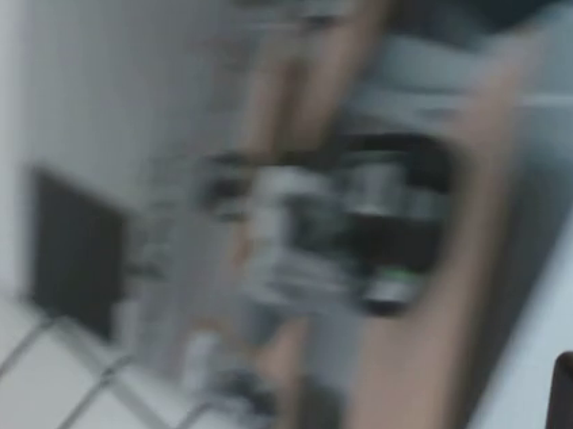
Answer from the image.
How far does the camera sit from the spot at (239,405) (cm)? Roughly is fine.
34 cm.
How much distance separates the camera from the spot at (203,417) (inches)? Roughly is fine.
14 in.
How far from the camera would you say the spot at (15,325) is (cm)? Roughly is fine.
38 cm.
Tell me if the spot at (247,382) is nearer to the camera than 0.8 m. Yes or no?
Yes.
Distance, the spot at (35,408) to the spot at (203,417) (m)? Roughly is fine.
0.08 m.
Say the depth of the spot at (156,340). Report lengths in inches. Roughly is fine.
14 in.
